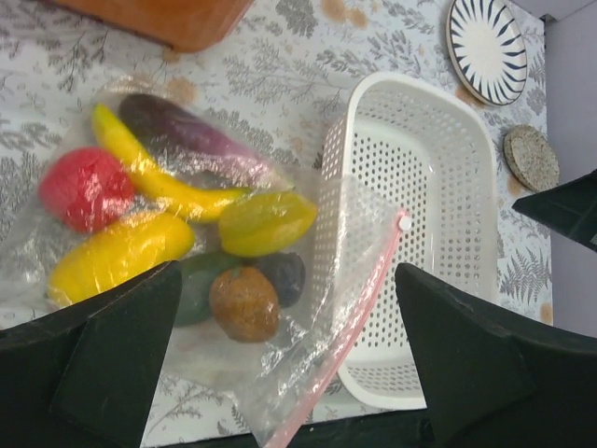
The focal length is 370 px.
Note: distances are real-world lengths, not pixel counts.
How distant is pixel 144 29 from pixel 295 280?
0.885 feet

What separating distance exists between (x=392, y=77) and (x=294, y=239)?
0.212 m

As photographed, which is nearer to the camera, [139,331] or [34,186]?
[139,331]

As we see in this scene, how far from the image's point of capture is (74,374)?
0.078m

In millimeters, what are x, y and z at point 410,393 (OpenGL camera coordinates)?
(125, -173, -380)

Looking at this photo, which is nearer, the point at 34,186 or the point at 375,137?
the point at 34,186

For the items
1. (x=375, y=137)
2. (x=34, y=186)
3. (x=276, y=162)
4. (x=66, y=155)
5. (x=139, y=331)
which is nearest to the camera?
(x=139, y=331)

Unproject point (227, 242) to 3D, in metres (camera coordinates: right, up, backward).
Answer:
(-0.059, -0.014, -0.337)

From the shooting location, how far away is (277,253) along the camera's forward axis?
1.117ft

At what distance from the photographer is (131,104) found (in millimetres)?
319

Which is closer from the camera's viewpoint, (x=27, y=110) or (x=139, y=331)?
(x=139, y=331)

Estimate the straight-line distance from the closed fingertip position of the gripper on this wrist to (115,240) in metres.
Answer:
0.199

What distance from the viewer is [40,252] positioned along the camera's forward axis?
309 mm

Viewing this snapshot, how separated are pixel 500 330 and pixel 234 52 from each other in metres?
0.411

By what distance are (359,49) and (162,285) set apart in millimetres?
474

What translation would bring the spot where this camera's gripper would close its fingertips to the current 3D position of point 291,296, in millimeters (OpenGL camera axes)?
(2, -44, -181)

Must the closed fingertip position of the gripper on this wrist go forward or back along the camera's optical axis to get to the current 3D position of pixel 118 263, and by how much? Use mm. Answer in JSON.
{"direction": "forward", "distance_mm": 137}

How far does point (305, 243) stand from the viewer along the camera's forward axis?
35.9 cm

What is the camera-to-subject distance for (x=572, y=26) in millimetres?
735

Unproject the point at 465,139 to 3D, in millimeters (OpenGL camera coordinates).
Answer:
(233, 118, -487)

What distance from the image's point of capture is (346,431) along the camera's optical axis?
43.5 centimetres

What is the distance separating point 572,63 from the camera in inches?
28.56

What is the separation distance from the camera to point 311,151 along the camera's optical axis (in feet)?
1.463

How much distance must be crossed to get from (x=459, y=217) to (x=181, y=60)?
1.323 ft

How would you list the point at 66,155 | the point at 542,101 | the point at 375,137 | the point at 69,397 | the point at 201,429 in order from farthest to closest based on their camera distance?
1. the point at 542,101
2. the point at 375,137
3. the point at 201,429
4. the point at 66,155
5. the point at 69,397

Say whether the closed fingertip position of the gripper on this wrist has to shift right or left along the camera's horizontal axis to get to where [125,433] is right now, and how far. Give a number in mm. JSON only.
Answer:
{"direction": "left", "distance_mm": 45}

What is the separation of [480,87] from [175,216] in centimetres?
55.2
